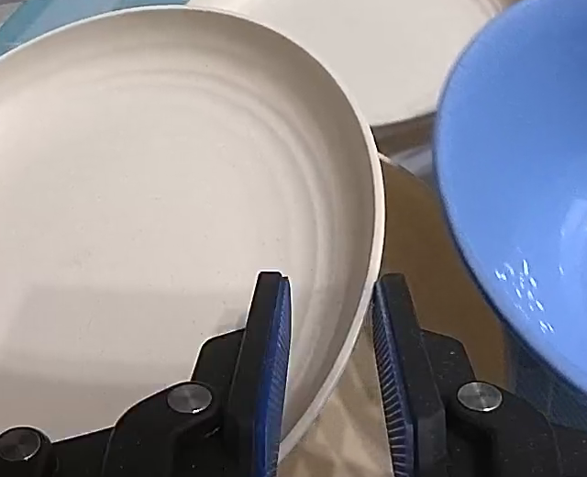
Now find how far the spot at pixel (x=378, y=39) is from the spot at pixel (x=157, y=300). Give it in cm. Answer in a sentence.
Between the spot at pixel (x=157, y=300) and the spot at pixel (x=378, y=39), the distance is 21.6 centimeters.

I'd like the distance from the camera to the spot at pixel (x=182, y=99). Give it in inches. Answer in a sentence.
In this image, the depth of the spot at pixel (x=182, y=99) is roughly 7.6 inches.

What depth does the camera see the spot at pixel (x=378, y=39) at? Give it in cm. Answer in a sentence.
From the viewpoint of this photo, the spot at pixel (x=378, y=39) is 30.8 centimeters away.

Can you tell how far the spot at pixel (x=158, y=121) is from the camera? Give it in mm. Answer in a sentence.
The spot at pixel (x=158, y=121) is at a depth of 192 millimeters.

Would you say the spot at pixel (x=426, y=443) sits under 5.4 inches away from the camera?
Yes.

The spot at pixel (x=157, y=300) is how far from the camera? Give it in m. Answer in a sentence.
The range from the camera to the spot at pixel (x=157, y=300) is 0.162 meters.

